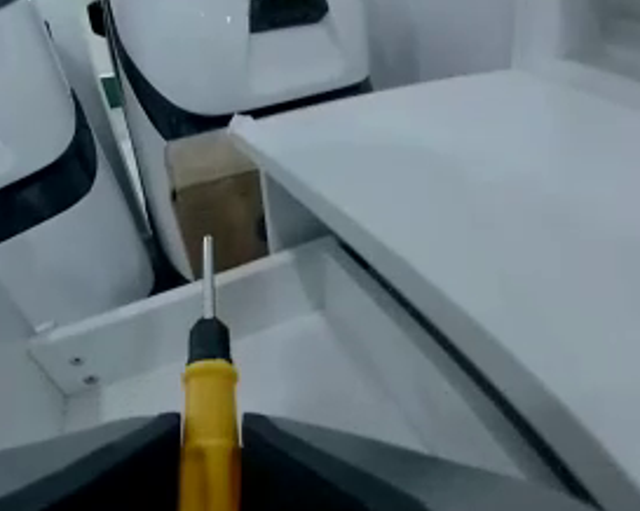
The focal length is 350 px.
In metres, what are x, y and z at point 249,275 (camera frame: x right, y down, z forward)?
(-0.062, 0.018, 0.315)

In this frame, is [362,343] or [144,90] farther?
[144,90]

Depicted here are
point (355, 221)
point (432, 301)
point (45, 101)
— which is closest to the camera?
point (432, 301)

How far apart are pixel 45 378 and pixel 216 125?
1.735ft

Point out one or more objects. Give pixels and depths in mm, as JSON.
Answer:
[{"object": "handle", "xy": [207, 509], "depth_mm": 92}]

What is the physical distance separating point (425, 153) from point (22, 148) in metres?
0.643

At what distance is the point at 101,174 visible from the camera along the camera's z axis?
0.654 metres

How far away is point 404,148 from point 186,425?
0.648 ft

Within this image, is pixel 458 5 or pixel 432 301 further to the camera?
pixel 458 5

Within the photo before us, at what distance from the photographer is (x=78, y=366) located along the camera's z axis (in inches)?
10.54

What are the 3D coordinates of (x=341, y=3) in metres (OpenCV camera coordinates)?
(0.069, -0.502, 0.641)

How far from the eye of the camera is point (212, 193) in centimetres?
40.2

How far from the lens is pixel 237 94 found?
60.9 centimetres

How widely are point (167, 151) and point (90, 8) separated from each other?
70.0 centimetres

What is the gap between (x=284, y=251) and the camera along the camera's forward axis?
0.337m

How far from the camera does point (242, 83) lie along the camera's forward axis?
23.74 inches

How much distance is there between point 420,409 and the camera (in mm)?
273

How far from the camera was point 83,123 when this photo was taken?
60.6 centimetres
